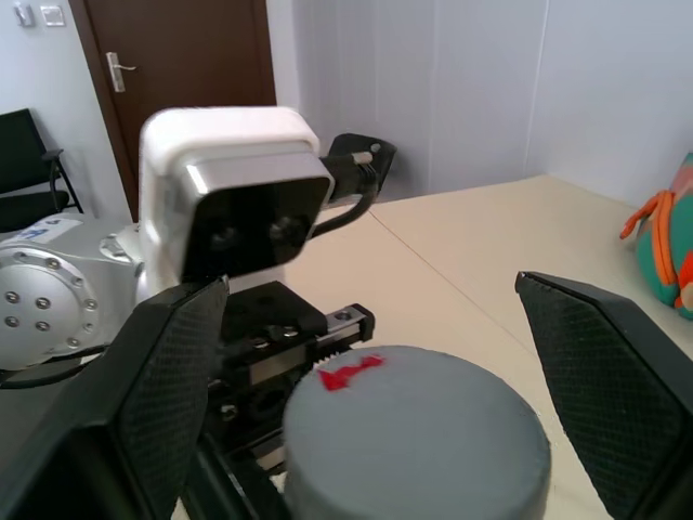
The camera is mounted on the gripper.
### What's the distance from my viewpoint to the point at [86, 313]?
193 millimetres.

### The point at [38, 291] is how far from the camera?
185 millimetres.

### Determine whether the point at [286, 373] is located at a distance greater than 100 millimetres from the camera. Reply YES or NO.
YES.

